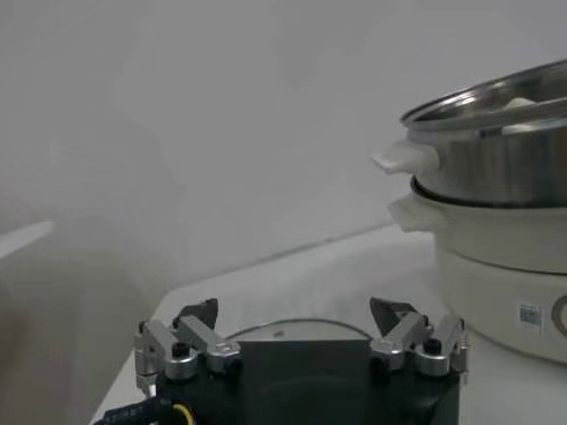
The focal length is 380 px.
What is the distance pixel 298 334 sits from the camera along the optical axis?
18.47 inches

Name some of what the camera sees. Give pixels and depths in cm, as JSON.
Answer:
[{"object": "steamer", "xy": [550, 161], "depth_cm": 25.4}]

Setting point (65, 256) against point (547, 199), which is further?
point (65, 256)

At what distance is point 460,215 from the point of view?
1.065 feet

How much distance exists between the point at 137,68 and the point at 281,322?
1.583 feet

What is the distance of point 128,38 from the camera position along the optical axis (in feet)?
2.065

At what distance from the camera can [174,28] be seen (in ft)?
2.059

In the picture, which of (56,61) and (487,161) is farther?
(56,61)

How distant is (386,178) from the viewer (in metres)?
0.702

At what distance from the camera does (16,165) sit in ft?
2.228

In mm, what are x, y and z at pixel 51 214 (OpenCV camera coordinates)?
(-440, 3, 704)

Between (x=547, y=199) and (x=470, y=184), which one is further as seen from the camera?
(x=470, y=184)

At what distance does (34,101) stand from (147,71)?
209 millimetres

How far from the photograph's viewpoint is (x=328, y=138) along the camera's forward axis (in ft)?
2.235

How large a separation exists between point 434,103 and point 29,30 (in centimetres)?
65.1

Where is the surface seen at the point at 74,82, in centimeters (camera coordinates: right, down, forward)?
(-36.1, -22.4, 64.4)

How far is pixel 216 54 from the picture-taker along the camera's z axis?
64.0 cm

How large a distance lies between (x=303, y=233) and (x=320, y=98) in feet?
0.815
